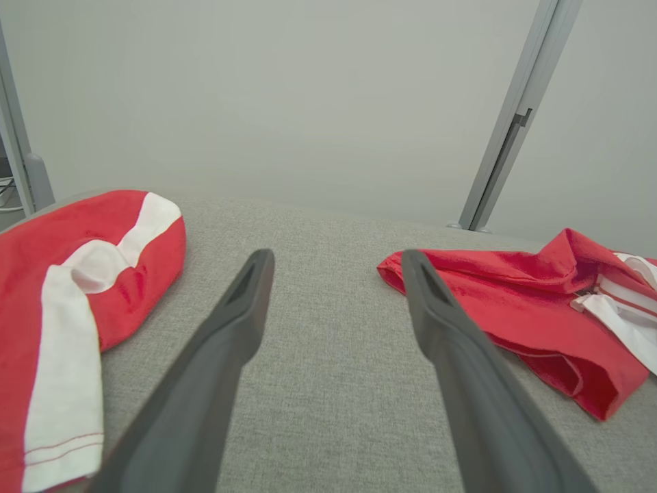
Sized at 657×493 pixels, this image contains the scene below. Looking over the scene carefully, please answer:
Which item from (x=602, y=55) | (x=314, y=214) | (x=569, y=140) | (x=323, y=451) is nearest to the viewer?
(x=323, y=451)

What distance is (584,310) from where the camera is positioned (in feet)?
0.931

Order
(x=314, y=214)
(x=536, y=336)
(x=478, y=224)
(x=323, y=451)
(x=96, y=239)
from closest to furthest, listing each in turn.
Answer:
(x=323, y=451)
(x=536, y=336)
(x=96, y=239)
(x=314, y=214)
(x=478, y=224)

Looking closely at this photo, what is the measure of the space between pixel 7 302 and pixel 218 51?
560mm

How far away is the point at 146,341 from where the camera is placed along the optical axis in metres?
0.225

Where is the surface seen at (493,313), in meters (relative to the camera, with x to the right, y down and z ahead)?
(0.130, 0.053, 0.259)

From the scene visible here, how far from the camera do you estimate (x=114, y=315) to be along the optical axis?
0.742ft

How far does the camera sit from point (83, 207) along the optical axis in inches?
11.87

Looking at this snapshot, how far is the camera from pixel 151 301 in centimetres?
24.0

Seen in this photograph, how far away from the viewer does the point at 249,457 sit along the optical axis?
176 millimetres

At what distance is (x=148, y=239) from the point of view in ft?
0.914

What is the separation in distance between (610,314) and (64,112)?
0.957 m

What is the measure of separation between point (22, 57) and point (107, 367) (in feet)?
2.556

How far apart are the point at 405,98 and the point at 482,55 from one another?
0.490 feet

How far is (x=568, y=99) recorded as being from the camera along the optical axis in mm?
588

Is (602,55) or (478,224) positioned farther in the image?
(478,224)

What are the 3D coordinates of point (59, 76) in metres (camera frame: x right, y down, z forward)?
(-0.530, -0.336, 0.664)

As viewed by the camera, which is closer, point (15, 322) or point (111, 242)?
point (15, 322)

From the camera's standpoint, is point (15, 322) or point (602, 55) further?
point (602, 55)

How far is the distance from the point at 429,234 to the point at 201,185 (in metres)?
0.550

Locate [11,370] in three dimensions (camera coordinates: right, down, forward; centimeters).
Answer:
(-15.8, 6.2, 17.2)

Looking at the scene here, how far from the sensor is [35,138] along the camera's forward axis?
0.742 meters

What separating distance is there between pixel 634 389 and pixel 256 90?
2.221 feet
